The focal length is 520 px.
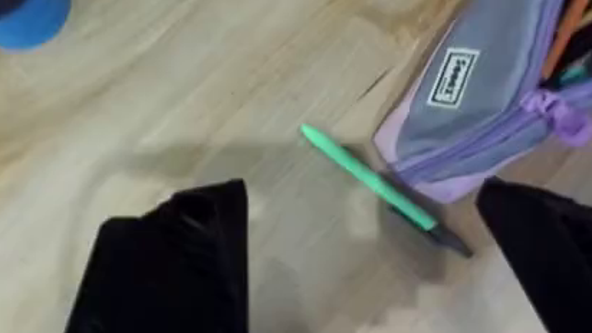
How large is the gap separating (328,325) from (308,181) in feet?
0.326

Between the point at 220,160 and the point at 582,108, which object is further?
the point at 220,160

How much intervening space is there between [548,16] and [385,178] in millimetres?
142

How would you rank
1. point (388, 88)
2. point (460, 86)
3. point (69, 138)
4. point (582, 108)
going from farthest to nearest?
point (388, 88), point (69, 138), point (460, 86), point (582, 108)

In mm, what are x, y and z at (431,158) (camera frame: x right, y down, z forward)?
(82, -5, 331)

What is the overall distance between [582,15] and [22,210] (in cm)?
41.1

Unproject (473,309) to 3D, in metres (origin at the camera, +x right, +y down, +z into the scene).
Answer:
(0.121, 0.098, 0.376)

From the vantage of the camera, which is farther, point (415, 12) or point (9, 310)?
point (415, 12)

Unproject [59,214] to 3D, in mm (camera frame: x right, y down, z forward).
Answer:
(-166, 34, 353)

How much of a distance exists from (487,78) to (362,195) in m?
0.114

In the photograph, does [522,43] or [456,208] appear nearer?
[522,43]

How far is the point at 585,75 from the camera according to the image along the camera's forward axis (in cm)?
36.1

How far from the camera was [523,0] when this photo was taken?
0.305 metres

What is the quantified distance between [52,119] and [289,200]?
0.590 ft

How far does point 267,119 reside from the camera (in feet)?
1.234

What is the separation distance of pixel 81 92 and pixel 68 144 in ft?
0.127

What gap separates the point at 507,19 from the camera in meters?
0.312

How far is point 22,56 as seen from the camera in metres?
0.364

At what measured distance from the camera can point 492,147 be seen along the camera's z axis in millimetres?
311

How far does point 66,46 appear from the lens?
36.8cm

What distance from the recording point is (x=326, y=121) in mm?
380

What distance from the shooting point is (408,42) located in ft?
1.289

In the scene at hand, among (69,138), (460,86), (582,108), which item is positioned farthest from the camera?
(69,138)
